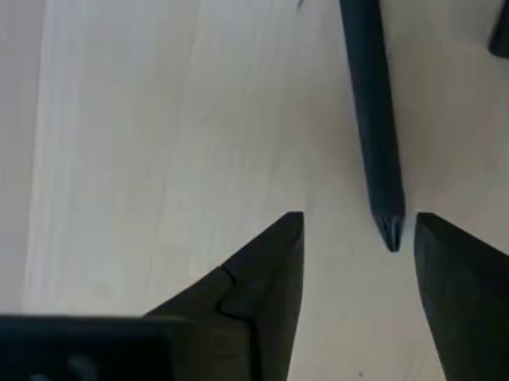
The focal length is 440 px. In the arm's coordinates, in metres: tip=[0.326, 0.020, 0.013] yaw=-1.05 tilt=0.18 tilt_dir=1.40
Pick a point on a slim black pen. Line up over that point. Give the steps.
Slim black pen: at (364, 72)
Spot straight below the gripper: (352, 207)
Offset right in the image: about 0.002 m
Offset up in the image: about 0.039 m
Image right, in the arm's axes = (cos(yaw), sin(yaw)) = (cos(-1.05), sin(-1.05)) = (0.498, -0.867)
Image up, in the arm's axes = (-sin(yaw), cos(yaw)) = (0.867, 0.498)
Move = offset right * image right + offset up * image up = 0.002 * (0.498, -0.867) + 0.039 * (0.867, 0.498) = (0.035, 0.018) m
New position = tip + move = (0.326, 0.020) + (0.035, 0.018) = (0.361, 0.038) m
Length of the move = sqrt(0.035^2 + 0.018^2) = 0.039 m
Lined up to begin with (within 0.02 m)? 0.039 >= 0.02, so no
